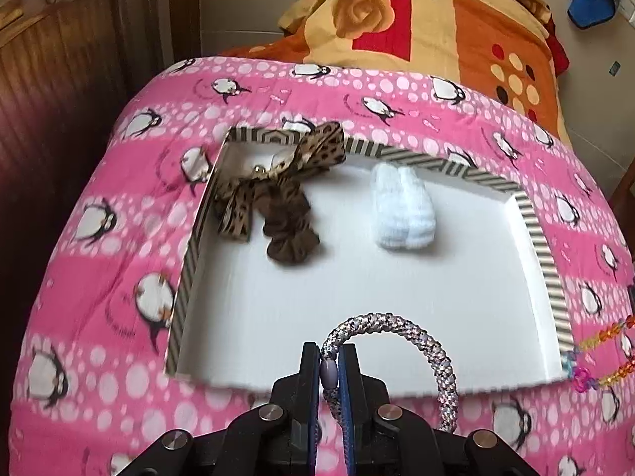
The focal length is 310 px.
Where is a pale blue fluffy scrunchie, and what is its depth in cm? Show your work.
Location: (403, 209)
Endpoints: (372, 207), (433, 205)
Size in pixels = sqrt((433 - 372)**2 + (207 - 205)**2) = 61 px
True size ~ 5.2 cm
Depth = focal length * true size / size in pixels = 310 * 5.2 / 61 = 26.4 cm
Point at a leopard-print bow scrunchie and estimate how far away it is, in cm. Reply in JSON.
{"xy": [275, 199], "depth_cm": 23.8}
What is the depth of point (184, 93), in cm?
29.7
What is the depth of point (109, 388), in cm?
17.1
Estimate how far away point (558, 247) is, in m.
0.319
